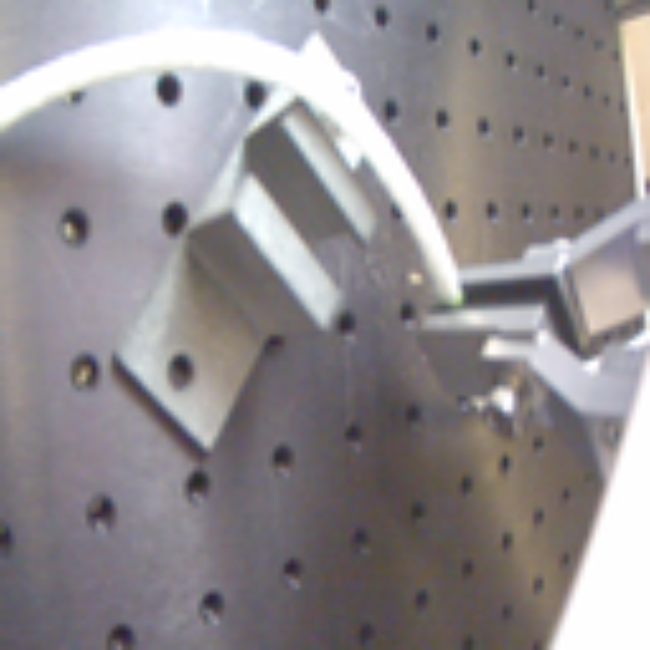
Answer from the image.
- estimated depth of the fixture near [251, 261] (inches): 4
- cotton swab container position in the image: Cotton swab container not found.
- pixel [383, 27] distance from viewpoint (inches): 7
